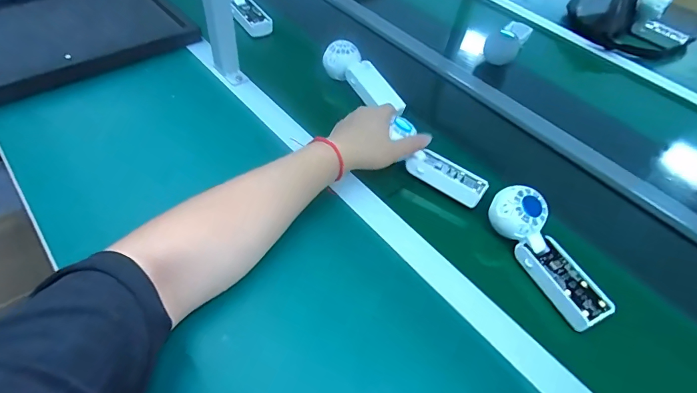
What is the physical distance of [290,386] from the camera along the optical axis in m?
0.386

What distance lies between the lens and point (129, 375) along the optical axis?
0.257 metres

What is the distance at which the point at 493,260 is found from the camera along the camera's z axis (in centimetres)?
50.3

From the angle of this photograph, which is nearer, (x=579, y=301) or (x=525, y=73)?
(x=579, y=301)

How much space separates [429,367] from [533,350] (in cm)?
10.6

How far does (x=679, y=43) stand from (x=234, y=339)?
1096 mm

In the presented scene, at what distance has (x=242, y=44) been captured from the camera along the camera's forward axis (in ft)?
2.275

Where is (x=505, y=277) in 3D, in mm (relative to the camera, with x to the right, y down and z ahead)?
(201, 104, 493)

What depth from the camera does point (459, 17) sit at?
102.4cm

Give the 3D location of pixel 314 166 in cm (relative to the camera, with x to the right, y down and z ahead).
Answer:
(-3.8, -3.4, 43.6)

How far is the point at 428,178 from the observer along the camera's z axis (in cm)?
51.4

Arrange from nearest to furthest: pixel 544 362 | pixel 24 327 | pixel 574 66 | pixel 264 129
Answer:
pixel 24 327 → pixel 544 362 → pixel 264 129 → pixel 574 66

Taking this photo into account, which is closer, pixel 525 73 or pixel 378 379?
pixel 378 379

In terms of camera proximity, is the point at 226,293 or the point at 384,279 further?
the point at 384,279

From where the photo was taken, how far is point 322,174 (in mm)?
446

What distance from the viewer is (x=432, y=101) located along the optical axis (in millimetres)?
740

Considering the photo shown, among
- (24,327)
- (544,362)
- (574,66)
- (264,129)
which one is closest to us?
(24,327)

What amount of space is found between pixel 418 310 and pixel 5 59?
2.270ft

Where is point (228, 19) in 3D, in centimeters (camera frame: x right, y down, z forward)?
(-17.7, -26.0, 56.6)

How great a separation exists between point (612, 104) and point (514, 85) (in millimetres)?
213

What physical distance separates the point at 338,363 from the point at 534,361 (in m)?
0.197

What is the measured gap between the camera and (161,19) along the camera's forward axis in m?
0.745

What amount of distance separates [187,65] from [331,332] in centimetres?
47.3
